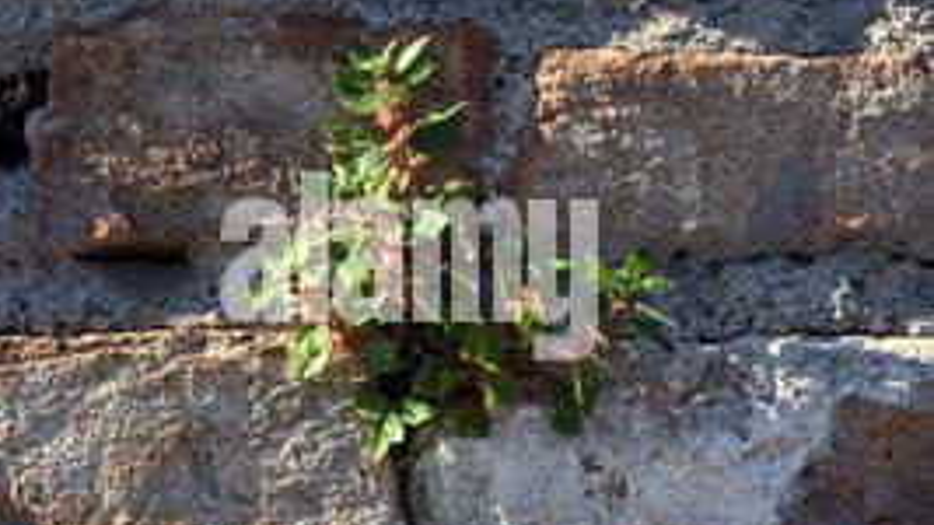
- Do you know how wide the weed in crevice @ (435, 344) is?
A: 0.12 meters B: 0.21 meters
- A
